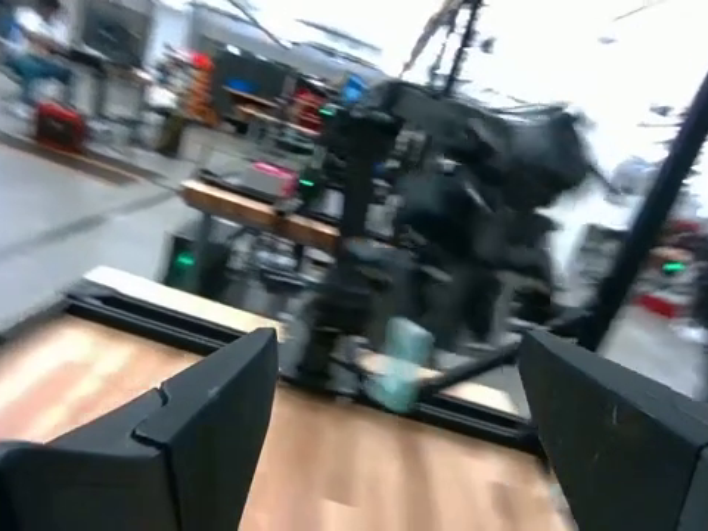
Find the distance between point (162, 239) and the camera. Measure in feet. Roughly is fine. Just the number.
12
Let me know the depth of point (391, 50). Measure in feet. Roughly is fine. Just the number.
16
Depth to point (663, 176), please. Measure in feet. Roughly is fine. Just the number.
2
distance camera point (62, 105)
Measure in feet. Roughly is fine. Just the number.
16
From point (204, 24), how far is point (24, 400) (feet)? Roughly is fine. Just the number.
17
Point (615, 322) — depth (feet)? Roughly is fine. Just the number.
2
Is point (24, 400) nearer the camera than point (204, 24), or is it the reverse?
point (24, 400)
